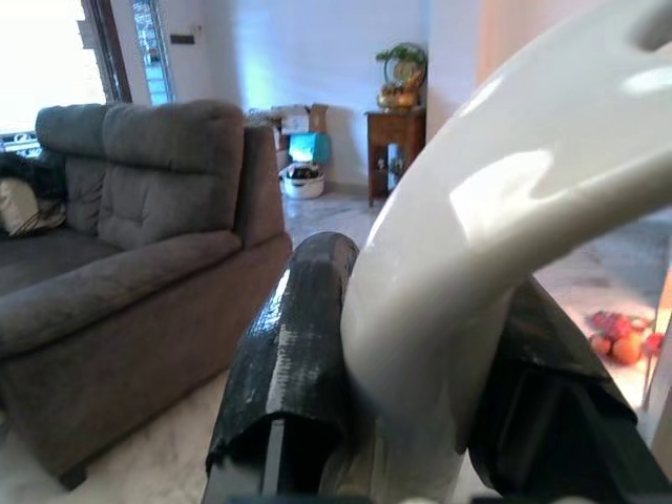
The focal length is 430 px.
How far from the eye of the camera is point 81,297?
38.44 inches

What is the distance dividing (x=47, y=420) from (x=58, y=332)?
21.0 cm

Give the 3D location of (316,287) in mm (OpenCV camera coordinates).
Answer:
(-3, 6, 65)

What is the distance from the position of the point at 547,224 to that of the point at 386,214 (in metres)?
0.02

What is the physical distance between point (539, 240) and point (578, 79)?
0.068 ft

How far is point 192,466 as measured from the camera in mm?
1152

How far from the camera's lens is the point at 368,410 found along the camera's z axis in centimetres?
6.0

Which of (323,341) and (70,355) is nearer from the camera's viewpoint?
(323,341)

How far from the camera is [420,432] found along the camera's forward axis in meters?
0.06

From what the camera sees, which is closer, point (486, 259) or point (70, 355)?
point (486, 259)

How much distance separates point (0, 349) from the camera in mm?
874

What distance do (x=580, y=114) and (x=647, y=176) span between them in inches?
0.41

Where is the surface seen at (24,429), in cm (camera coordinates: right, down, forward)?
(-71.5, 41.2, 97.5)

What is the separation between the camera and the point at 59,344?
93.8cm

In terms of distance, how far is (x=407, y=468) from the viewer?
6.8 cm

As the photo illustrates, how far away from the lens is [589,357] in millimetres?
64

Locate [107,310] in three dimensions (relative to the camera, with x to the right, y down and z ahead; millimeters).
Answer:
(-540, 143, 999)

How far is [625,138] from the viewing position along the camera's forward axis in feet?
0.15

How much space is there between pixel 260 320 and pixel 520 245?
3.8 cm

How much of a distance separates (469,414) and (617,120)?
0.04m
